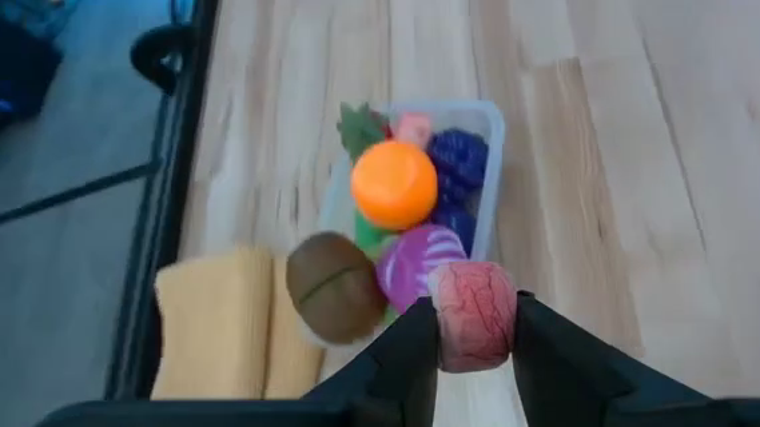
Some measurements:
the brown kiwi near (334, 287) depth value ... 0.227 metres.
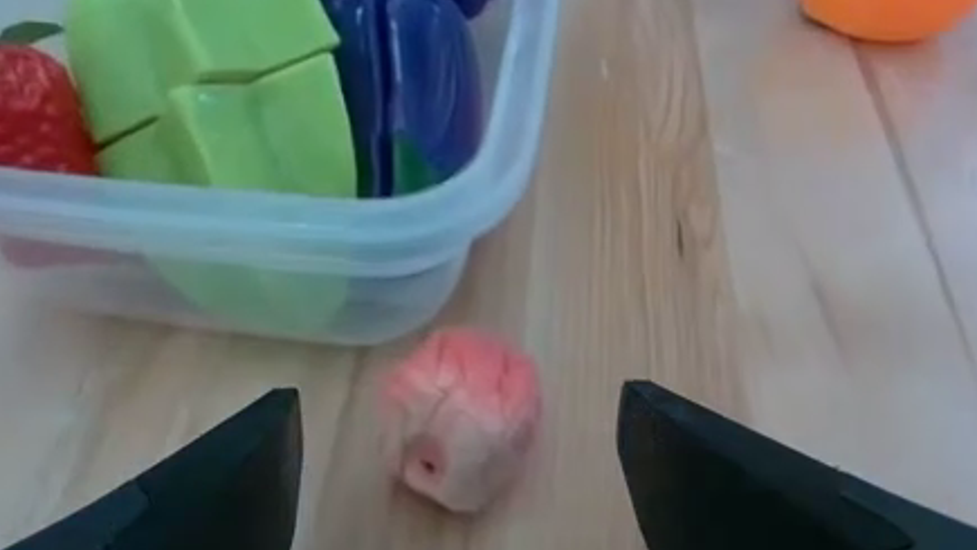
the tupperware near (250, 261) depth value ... 0.108 metres.
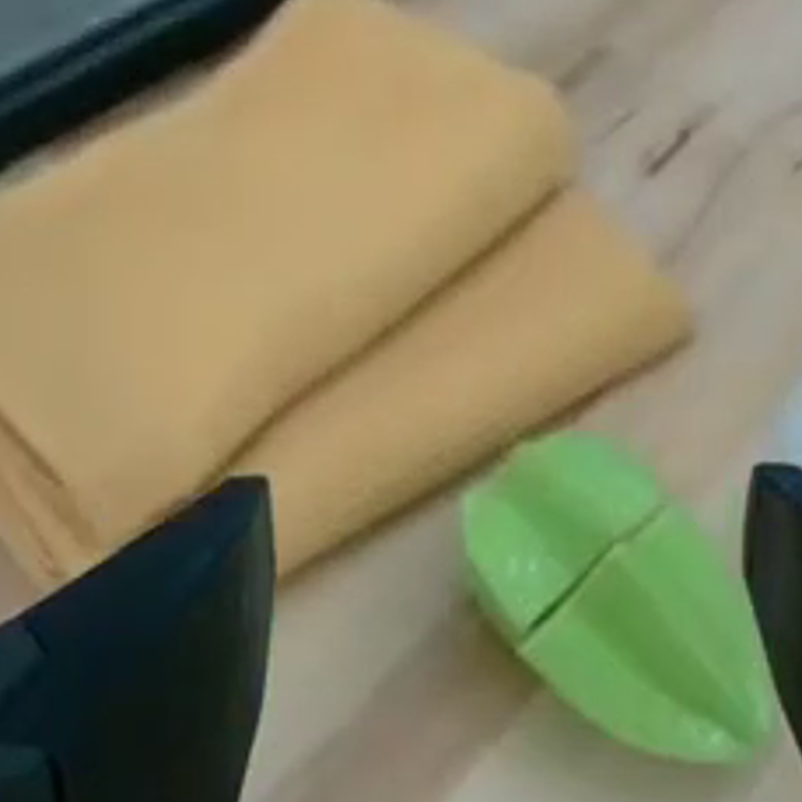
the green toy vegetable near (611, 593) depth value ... 0.235 metres.
